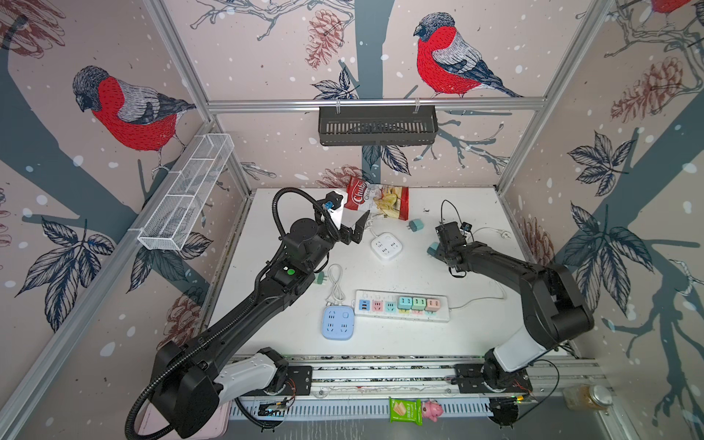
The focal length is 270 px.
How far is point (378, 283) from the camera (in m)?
0.942
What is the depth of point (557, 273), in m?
0.487
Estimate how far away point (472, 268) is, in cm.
65.7
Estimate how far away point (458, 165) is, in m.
1.190
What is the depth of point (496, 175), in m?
1.226
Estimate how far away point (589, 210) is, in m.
0.759
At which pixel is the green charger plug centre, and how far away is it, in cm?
(418, 304), 81.9 cm
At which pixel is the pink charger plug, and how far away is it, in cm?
(433, 304), 81.8 cm
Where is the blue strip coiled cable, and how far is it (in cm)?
(338, 294), 90.3 cm
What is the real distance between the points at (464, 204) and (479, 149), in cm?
23.8
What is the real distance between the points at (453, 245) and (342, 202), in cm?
35.6
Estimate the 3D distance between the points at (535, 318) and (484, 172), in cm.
87.0
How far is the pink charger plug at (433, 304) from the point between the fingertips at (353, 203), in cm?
40.6
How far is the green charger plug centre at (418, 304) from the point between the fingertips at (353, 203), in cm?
38.0
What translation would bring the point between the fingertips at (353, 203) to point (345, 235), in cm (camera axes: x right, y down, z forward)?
-1.7, 7.9, -7.0
